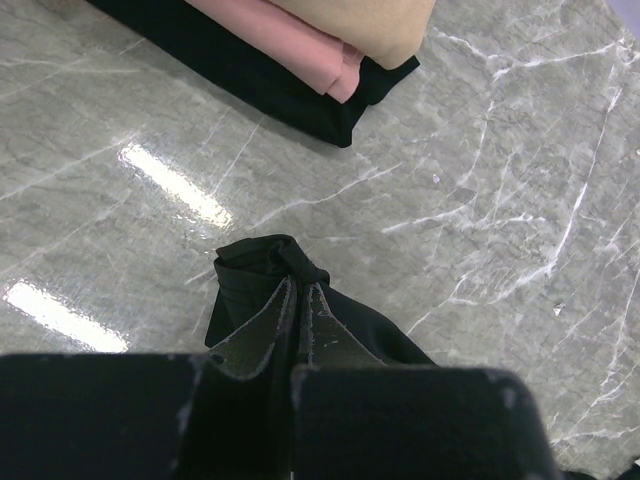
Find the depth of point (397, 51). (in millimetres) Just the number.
226
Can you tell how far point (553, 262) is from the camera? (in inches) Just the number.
14.3
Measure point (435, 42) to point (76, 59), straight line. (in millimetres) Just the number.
267
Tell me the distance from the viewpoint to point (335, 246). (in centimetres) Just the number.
29.4
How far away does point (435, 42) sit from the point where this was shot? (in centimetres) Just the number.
32.3
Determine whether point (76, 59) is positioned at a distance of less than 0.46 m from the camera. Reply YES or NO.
YES
